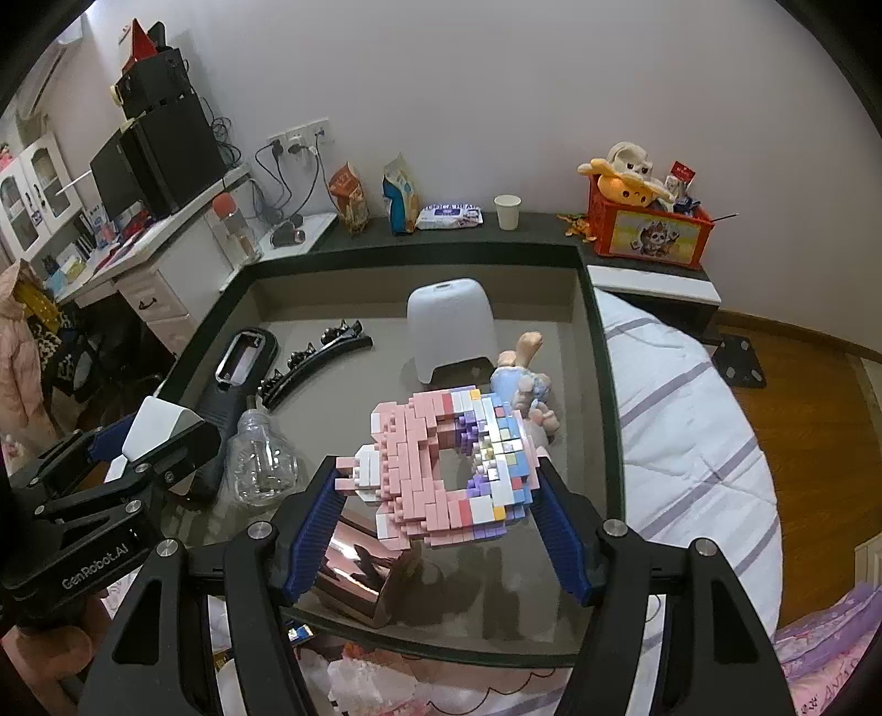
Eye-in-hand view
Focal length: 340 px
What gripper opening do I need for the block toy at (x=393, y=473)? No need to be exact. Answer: 6 cm
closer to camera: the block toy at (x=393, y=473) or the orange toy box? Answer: The block toy
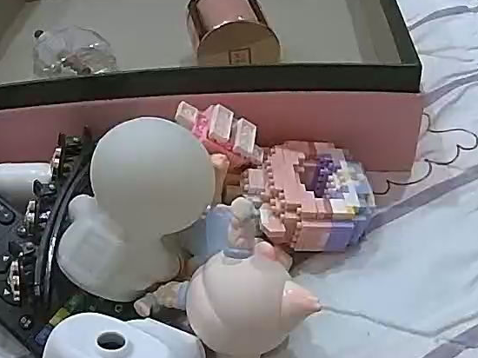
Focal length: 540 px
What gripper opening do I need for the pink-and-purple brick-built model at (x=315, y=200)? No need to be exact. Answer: 5 cm
